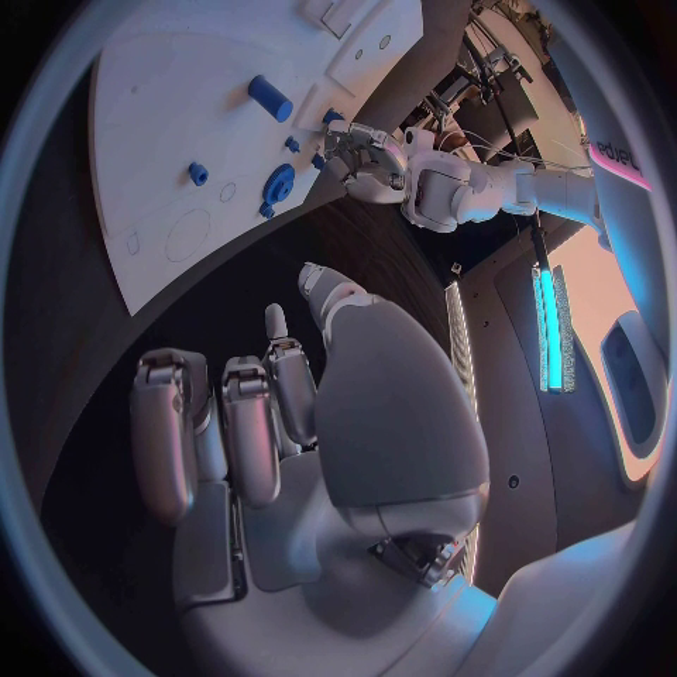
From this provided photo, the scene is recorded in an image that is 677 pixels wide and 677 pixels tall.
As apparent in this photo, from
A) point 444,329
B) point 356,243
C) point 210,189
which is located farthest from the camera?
point 444,329

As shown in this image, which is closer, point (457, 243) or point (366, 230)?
point (366, 230)

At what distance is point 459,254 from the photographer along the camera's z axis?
240.1cm

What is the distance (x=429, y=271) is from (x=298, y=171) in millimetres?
2678

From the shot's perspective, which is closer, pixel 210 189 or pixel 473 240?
pixel 210 189

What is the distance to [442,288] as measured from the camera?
8.671ft

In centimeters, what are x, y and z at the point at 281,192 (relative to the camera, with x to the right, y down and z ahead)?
(-8.4, -18.8, 26.5)

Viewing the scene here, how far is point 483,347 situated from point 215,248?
223.3cm

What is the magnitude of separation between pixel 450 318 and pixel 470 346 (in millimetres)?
590

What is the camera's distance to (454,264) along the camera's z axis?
249.2 cm

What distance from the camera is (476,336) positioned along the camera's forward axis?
1.773 meters

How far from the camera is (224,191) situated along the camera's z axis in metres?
0.180

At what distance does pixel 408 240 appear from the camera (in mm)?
2314

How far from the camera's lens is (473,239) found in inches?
86.84

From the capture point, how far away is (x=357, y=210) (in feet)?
5.256

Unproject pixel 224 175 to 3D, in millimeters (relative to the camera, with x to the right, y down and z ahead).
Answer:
(-120, -144, 161)

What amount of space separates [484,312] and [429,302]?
70.3cm

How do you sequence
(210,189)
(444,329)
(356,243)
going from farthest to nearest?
(444,329) → (356,243) → (210,189)

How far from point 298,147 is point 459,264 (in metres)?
3.085

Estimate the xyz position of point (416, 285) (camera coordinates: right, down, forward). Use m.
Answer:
(0.930, -0.470, 1.968)

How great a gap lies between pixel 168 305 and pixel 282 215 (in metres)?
0.297

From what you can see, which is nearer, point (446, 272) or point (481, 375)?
point (481, 375)

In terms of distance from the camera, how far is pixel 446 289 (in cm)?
266.7
